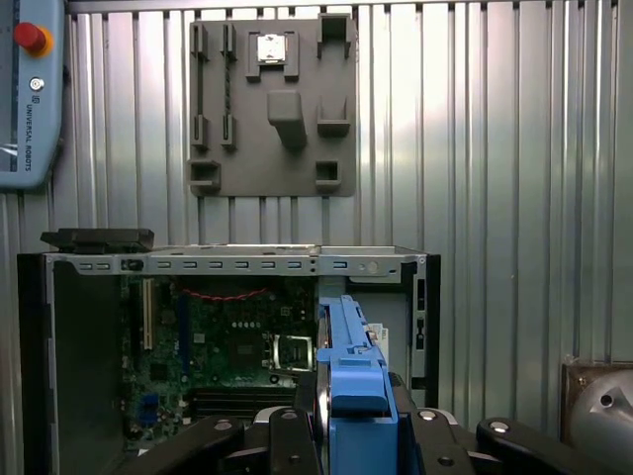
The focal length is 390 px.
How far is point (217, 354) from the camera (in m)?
0.490
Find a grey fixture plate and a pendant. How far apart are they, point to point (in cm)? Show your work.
Grey fixture plate: at (272, 109), depth ≈ 34.9 cm
Pendant: at (30, 99), depth ≈ 46.6 cm
Difference across the image ≈ 31.0 cm
Depth difference = 46.6 − 34.9 = 11.7 cm
Total distance = √(difference across the image² + depth difference²) = √(31.0² + 11.7²) = 33.1 cm
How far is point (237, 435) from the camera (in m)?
0.102
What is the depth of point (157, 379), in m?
0.492
